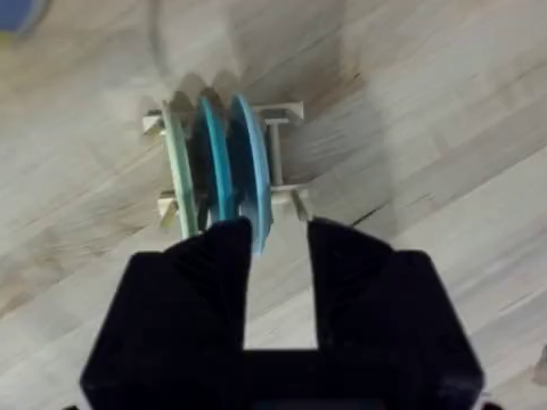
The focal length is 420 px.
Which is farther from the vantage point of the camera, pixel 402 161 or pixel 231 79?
pixel 402 161

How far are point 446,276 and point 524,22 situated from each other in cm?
23.5

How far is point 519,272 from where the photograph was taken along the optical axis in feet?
1.37

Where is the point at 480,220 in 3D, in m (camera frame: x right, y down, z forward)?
(0.196, 0.015, 0.394)

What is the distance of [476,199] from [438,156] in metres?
0.06

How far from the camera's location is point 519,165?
1.241 feet

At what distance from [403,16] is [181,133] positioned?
20.5 cm

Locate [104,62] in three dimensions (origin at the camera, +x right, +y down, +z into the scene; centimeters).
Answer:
(-13.0, -11.0, 32.0)

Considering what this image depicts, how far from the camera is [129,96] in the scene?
33.0 cm

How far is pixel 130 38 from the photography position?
315 millimetres

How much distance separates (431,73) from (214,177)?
213 millimetres

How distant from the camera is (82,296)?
386mm

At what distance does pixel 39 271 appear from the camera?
0.37m

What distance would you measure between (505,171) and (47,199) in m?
0.40

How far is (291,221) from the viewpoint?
0.38 metres

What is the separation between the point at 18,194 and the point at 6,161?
0.094 ft

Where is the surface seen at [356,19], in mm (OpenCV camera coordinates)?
(65, -145, 324)

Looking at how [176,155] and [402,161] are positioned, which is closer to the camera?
[176,155]

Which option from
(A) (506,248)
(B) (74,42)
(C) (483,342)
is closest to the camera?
(B) (74,42)

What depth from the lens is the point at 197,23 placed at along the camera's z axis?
316 mm

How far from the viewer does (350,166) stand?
36.5cm

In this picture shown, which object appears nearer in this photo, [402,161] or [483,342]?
[402,161]

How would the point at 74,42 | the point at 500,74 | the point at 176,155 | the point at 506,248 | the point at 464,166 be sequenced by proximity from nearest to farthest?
1. the point at 176,155
2. the point at 74,42
3. the point at 500,74
4. the point at 464,166
5. the point at 506,248
